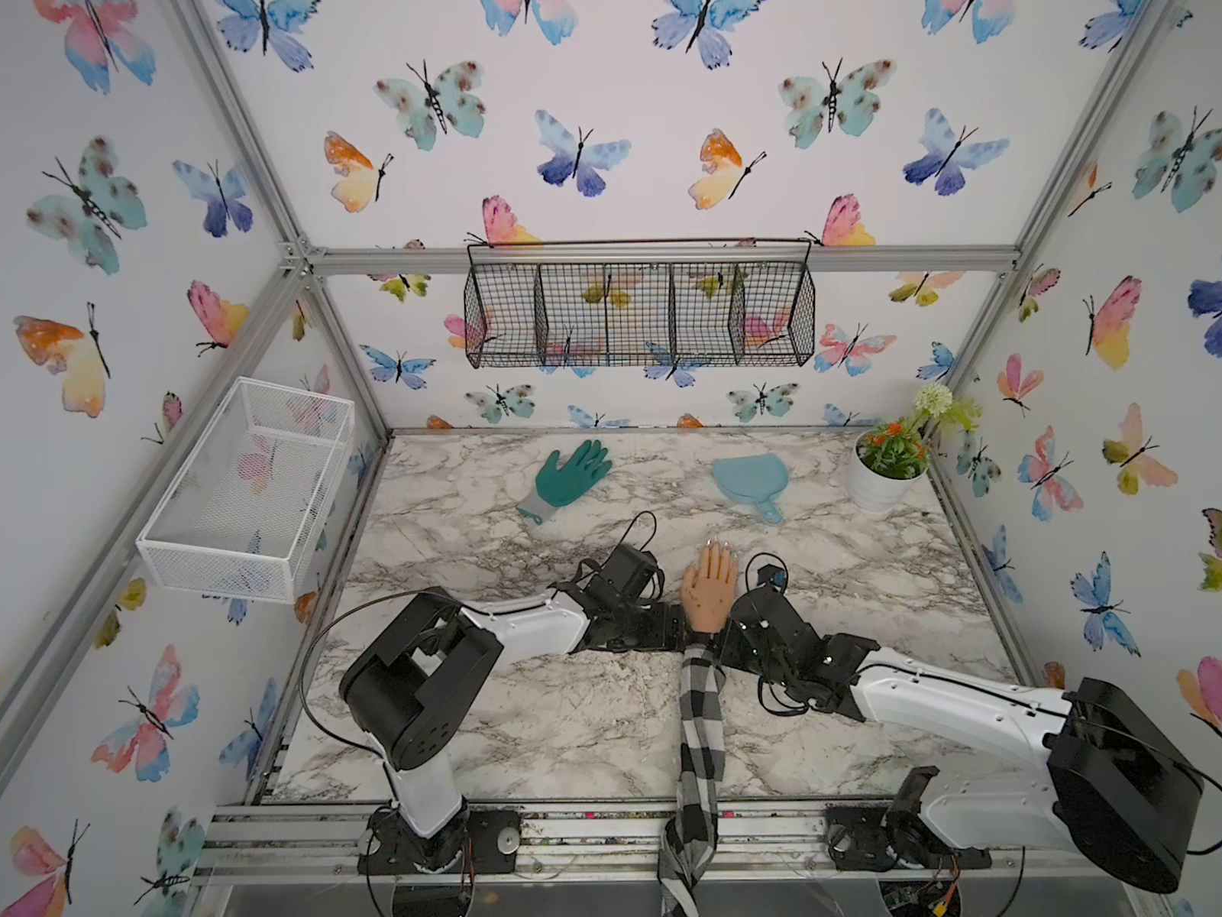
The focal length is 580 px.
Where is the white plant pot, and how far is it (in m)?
(889, 472), 1.028 m
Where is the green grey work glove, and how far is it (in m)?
(557, 486), 1.135 m
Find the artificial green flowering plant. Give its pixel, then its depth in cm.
(884, 448), 97.3 cm
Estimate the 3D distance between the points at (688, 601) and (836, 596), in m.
0.263
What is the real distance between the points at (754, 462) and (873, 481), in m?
0.243
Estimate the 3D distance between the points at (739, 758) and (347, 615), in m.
0.591
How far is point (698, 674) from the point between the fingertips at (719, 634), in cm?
6.7
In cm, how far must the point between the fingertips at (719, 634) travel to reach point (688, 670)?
7.1
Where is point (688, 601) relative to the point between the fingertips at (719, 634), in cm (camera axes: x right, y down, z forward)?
-3.8, -3.6, 7.3
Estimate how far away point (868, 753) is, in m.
0.829
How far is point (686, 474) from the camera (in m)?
1.164
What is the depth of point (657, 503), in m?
1.118
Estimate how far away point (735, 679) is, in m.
0.898
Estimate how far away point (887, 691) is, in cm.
56.1
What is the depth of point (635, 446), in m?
1.211
